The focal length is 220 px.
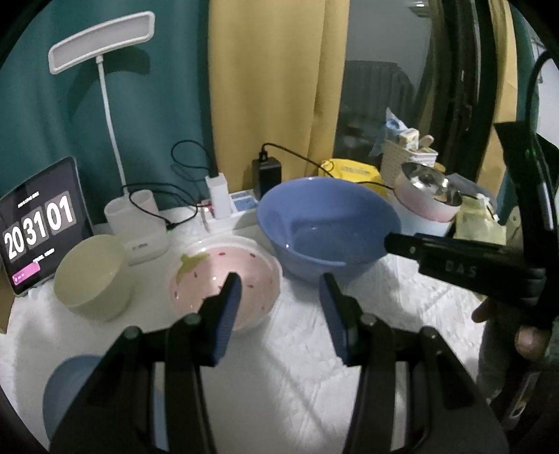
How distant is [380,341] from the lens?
0.060 metres

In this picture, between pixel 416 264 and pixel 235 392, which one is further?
pixel 416 264

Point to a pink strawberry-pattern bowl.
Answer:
[220, 278]

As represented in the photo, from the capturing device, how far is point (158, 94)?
0.247 metres

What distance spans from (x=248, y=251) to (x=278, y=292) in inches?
2.87

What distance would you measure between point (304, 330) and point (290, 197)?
0.554 ft

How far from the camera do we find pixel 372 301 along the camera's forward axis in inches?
9.09

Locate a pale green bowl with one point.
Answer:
(93,276)

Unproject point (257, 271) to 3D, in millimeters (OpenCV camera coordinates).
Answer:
(-23, 51, 235)

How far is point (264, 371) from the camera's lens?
17.0 centimetres

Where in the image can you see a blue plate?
(66, 391)

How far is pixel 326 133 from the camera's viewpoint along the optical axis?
1.182 ft

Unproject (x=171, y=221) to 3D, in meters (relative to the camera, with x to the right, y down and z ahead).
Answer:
(-0.188, -0.008, 0.343)

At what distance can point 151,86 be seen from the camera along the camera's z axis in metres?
0.232

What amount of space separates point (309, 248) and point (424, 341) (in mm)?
232

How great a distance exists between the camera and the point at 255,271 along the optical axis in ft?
0.777

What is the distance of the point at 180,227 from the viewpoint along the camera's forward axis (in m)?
0.339

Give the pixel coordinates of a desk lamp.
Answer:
(101, 38)

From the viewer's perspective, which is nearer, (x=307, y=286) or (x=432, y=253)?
(x=432, y=253)

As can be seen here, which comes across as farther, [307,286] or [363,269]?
[307,286]

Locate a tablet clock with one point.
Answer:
(35, 231)

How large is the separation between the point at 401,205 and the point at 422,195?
0.044 meters
